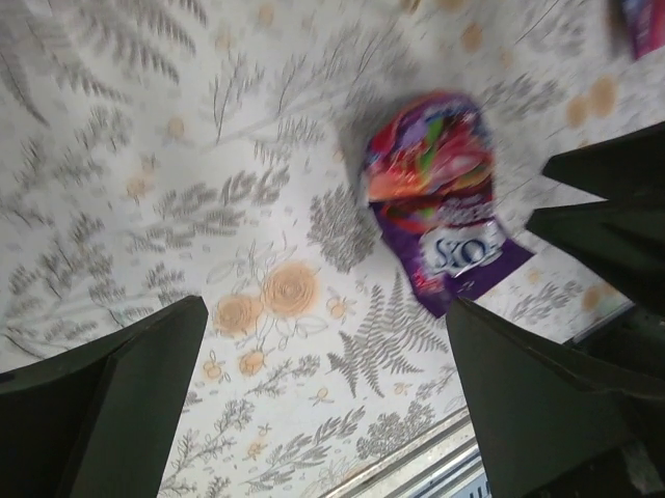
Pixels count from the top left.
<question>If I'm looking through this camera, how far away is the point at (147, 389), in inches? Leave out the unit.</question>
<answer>4.1</answer>
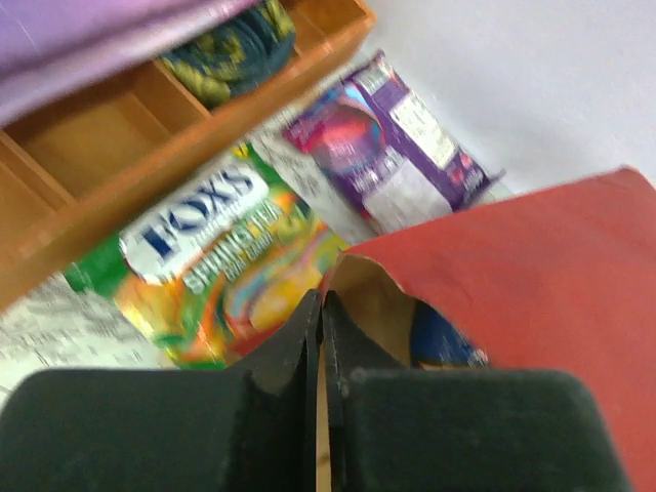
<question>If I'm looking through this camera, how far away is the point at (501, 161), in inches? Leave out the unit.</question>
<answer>14.9</answer>
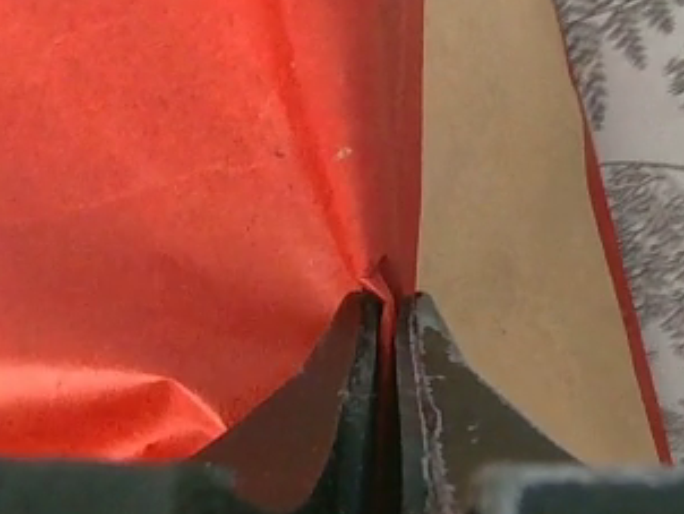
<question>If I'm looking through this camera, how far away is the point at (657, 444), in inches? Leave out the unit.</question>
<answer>9.0</answer>
